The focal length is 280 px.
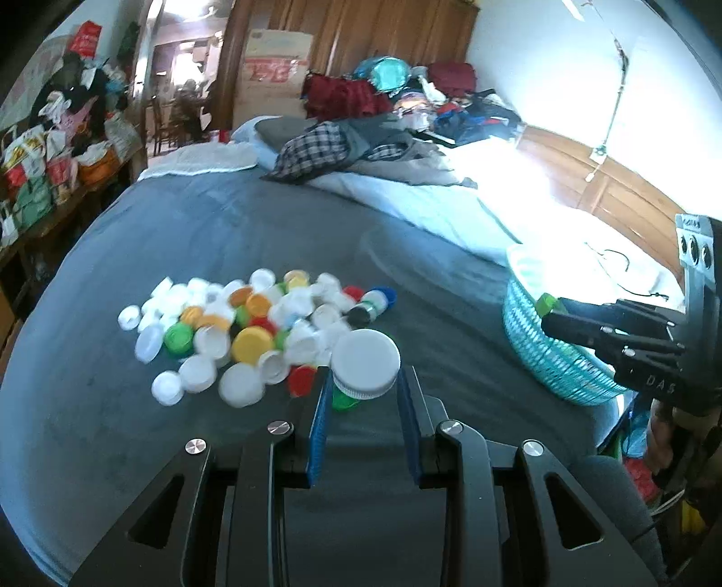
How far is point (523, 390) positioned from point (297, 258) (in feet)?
1.273

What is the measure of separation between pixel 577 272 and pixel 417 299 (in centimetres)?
49.8

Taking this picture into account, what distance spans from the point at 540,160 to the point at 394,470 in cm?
180.9

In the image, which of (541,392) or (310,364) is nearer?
(310,364)

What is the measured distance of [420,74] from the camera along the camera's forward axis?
4.683 ft

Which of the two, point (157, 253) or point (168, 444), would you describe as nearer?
point (168, 444)

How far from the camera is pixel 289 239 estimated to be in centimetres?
47.5

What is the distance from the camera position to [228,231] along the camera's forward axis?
0.449 meters

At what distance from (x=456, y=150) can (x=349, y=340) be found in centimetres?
162.6

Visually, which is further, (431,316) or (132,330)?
(431,316)

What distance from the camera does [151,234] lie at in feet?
1.266

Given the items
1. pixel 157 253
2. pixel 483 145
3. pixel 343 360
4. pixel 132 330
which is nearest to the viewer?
pixel 343 360

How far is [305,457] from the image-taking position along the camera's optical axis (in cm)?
6.9

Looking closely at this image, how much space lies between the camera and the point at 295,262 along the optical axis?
1.394 ft

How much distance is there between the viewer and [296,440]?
0.075 m

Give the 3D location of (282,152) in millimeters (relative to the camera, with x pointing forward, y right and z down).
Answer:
(736, -243, -471)

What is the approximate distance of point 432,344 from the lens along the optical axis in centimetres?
34.1

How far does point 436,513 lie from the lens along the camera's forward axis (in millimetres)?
174

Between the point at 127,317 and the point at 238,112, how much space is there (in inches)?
60.23

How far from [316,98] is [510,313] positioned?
1.565 meters

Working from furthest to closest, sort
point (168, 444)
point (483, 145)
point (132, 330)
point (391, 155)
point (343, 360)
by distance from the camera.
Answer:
point (483, 145), point (391, 155), point (132, 330), point (168, 444), point (343, 360)

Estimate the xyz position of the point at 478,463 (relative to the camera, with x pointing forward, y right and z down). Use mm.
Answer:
(61, 31, 42)

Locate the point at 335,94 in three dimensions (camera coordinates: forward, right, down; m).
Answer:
(1.288, -0.155, -1.251)
